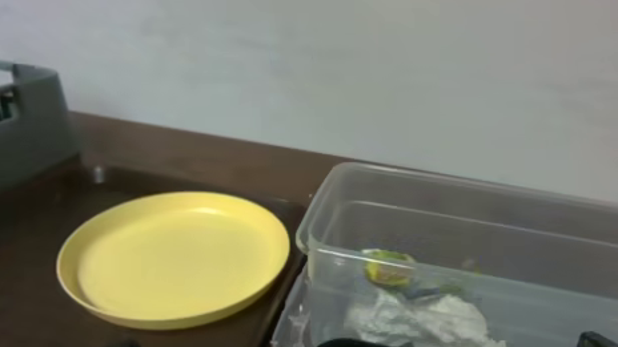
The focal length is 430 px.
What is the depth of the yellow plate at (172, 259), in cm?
34.1
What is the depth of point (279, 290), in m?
0.358
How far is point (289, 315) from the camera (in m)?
0.329
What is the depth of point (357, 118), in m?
0.591
